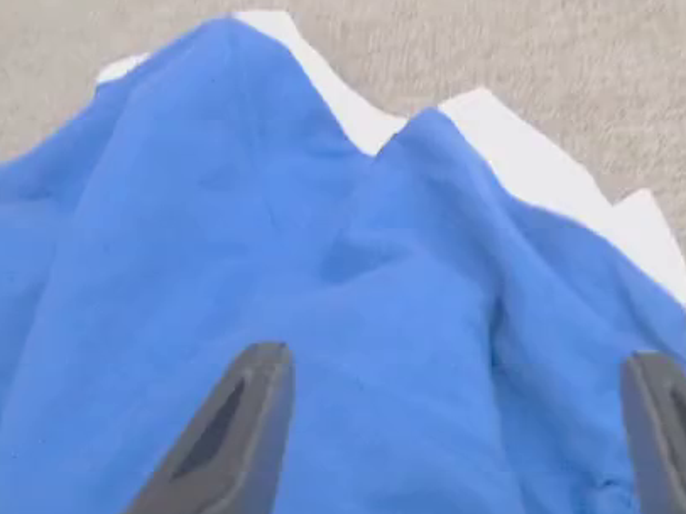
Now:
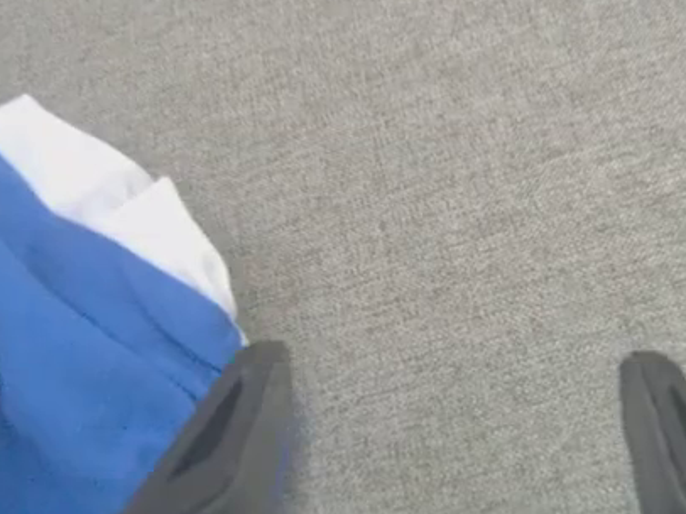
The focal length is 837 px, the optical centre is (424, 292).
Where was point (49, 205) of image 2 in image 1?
[516, 194]
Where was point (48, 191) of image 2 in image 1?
[509, 180]
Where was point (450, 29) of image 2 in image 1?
out of view
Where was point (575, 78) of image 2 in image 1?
out of view
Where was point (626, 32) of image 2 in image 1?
out of view
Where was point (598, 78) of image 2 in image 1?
out of view
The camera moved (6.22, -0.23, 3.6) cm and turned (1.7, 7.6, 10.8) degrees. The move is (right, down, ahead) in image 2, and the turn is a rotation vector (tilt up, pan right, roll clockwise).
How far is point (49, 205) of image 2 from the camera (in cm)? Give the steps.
Same point in image 1: (516, 194)
Lens distortion: small
Corrected for the turn = (516, 194) rotated by (-1.7, -7.6, -10.8) degrees = (388, 214)
Shift in x = 388 - 49 = 339 px
Pixels from centre = 388 - 424 = -36 px
Depth = (focal length * move right - pixels from centre * move ahead) / shift = (837 * 6.22 - (-36) * 3.6) / 339 = (5206.14 - (-129.6)) / 339 = 5335.74 / 339 = 15.7 cm
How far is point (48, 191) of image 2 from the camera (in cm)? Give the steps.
Same point in image 1: (509, 180)
Lens distortion: small
Corrected for the turn = (509, 180) rotated by (-1.7, -7.6, -10.8) degrees = (378, 202)
Shift in x = 378 - 48 = 330 px
Pixels from centre = 378 - 424 = -46 px
Depth = (focal length * move right - pixels from centre * move ahead) / shift = (837 * 6.22 - (-46) * 3.6) / 330 = (5206.14 - (-165.6)) / 330 = 5371.74 / 330 = 16.3 cm
